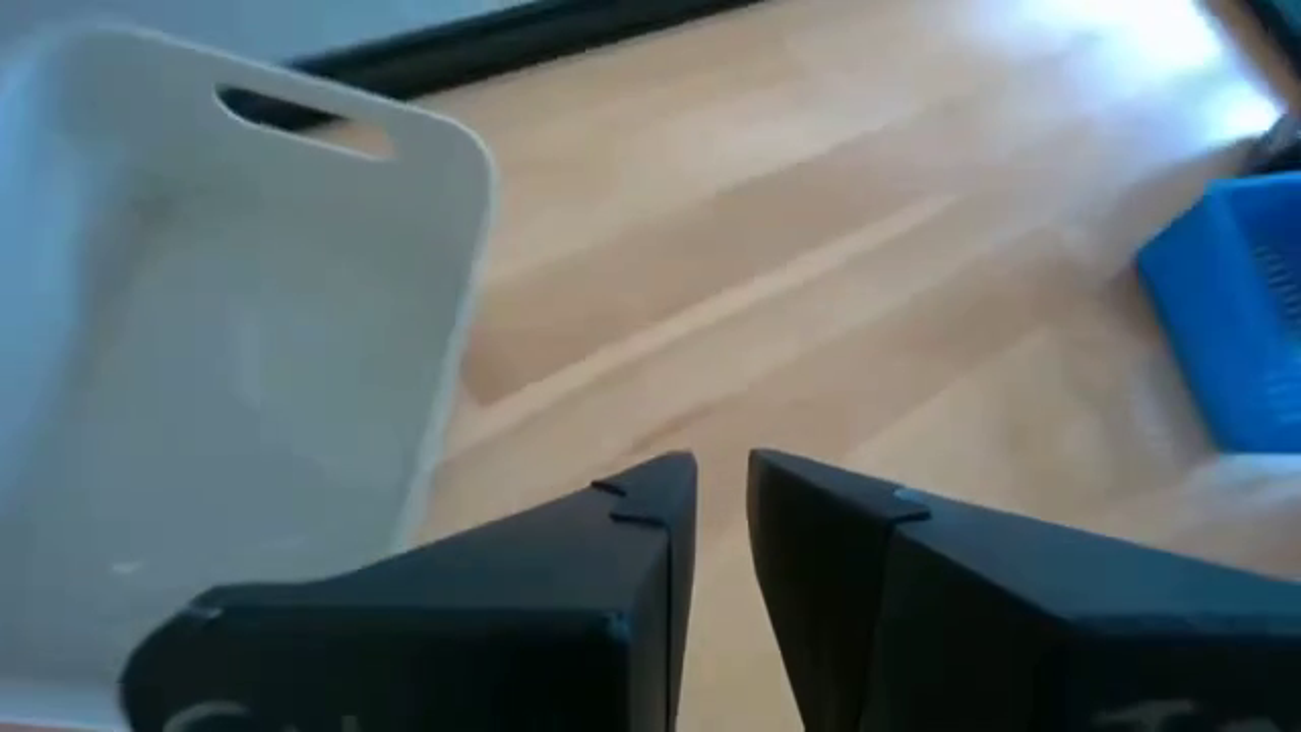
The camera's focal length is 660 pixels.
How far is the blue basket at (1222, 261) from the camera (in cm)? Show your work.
Real size ~ 14.8 cm
Edges: (1218, 181), (1218, 442)
Size in pixels = 442 - 181 = 261 px
Depth = focal length * real size / size in pixels = 660 * 14.8 / 261 = 37.4 cm
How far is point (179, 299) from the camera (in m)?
0.254
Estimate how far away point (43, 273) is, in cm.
22.5
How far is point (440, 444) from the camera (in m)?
0.266
